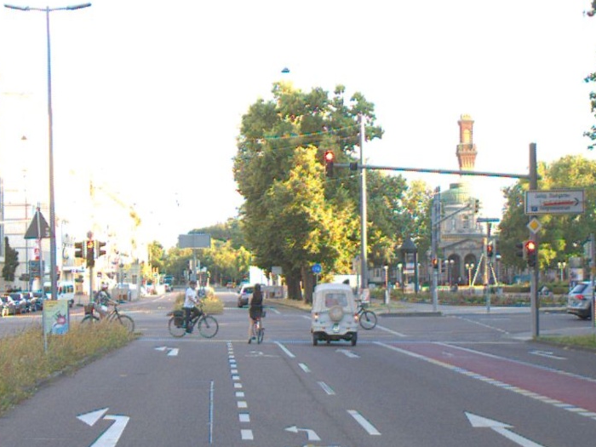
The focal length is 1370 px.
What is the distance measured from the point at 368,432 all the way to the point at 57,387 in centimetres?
760

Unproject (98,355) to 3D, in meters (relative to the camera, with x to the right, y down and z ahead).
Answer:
(-4.44, 2.80, 30.28)

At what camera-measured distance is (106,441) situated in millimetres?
13822

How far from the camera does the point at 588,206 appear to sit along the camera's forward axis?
4721 cm

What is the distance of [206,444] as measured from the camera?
13860 millimetres

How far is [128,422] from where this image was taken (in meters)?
15.8

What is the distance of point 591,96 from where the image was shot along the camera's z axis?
42.0 m

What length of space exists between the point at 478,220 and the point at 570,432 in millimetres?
53474

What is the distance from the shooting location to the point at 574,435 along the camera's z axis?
594 inches

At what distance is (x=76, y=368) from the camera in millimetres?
25457

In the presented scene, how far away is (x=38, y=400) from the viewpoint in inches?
737

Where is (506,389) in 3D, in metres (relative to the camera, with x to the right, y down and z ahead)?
(3.28, 2.51, 21.97)

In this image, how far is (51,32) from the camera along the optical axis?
36430 mm

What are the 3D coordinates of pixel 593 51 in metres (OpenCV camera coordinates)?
(9.15, -5.08, 43.74)
